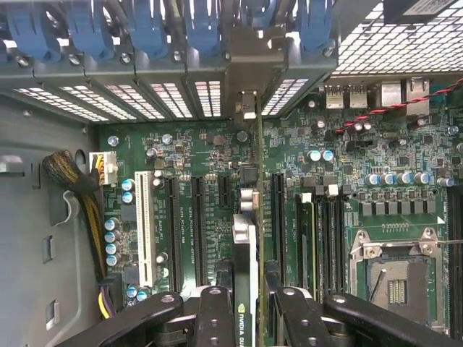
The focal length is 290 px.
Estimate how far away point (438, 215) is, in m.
0.227
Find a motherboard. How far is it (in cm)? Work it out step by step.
Pixel: (359, 206)
Endpoints: (105, 216), (453, 216)
Span in the image = 453 - 105 = 348 px
Physical span ~ 27.7 cm
Distance from the camera = focal length * physical span / span in the image = 290 * 27.7 / 348 = 23.1 cm
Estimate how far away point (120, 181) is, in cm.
22.0
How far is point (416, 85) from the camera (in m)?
0.196
